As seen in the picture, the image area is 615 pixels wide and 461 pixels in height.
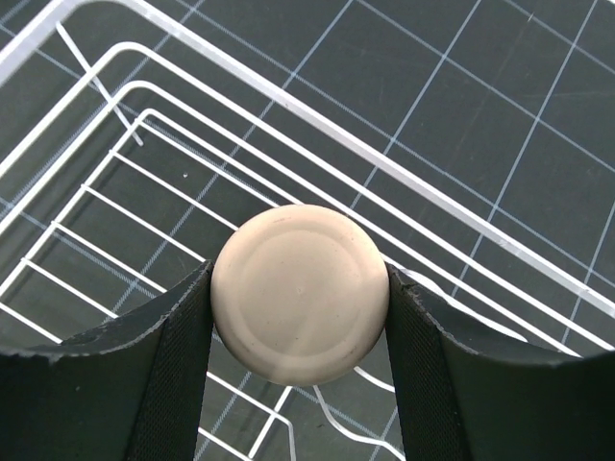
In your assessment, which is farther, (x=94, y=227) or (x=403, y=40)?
(x=403, y=40)

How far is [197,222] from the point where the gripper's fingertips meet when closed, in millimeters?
158

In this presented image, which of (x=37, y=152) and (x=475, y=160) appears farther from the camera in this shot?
(x=475, y=160)

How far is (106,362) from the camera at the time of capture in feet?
0.209

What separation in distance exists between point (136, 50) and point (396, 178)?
0.782 ft

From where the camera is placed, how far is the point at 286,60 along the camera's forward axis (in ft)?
1.075

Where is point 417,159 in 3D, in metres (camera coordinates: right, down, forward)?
(0.095, -0.061, 0.328)

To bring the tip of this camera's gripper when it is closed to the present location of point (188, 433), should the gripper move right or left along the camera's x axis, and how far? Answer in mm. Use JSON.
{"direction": "left", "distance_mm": 32}

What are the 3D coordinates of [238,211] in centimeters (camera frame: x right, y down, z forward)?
(-5.4, -1.4, 29.0)

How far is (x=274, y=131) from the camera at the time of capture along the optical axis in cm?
30.5

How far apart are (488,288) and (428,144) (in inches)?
5.27

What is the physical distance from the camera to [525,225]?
33.2 cm

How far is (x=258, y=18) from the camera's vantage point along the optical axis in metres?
0.332

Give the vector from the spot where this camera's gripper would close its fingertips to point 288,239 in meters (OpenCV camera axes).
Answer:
(-0.004, -0.015, -0.025)

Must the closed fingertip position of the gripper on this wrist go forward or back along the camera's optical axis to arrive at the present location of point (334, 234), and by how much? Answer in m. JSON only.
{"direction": "back", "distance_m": 0.023}

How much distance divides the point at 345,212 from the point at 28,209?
233 millimetres

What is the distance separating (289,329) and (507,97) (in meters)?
0.351

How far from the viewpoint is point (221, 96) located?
30.1 centimetres

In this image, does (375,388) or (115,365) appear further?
(375,388)

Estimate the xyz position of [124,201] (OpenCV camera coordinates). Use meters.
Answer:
(-0.137, -0.021, 0.278)

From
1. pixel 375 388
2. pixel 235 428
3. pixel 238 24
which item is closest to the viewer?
pixel 235 428

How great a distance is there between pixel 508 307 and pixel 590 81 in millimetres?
262

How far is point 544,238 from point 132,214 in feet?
1.130

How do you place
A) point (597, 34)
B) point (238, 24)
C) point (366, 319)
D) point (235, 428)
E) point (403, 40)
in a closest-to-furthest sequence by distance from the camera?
point (366, 319) → point (235, 428) → point (238, 24) → point (403, 40) → point (597, 34)

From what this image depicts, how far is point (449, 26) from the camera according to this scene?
36.8 centimetres

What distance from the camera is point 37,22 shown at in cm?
17.5

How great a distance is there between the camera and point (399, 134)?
330mm
